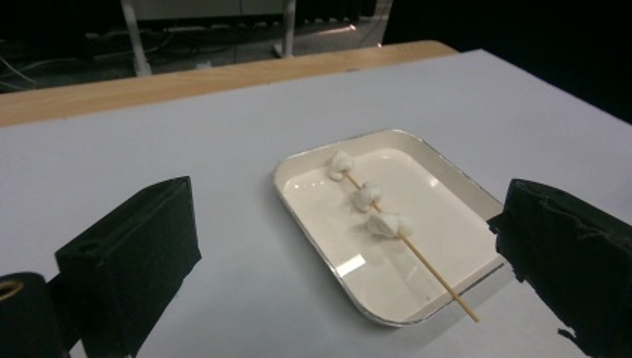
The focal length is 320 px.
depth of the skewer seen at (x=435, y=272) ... 19.8 centimeters.
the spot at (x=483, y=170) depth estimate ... 30.8 centimeters.
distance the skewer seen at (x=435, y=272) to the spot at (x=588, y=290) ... 14.3 centimeters.
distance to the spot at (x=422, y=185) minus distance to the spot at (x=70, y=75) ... -114.0 centimeters.
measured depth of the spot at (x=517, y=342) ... 19.2 centimeters.
